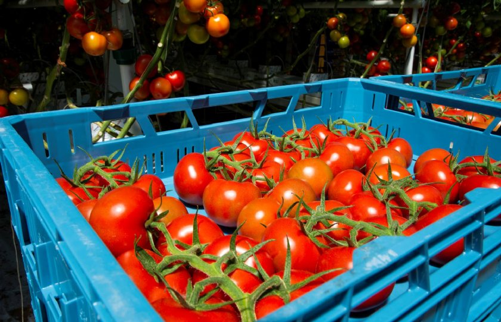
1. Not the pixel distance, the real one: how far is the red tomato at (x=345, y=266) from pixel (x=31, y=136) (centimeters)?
About 42.7 centimetres
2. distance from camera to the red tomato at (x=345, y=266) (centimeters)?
About 58.5 centimetres
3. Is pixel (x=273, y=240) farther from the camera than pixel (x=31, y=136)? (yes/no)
No
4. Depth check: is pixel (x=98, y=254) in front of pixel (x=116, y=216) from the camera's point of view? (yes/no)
Yes
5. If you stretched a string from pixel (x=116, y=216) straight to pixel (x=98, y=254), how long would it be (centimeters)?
About 15.5 centimetres
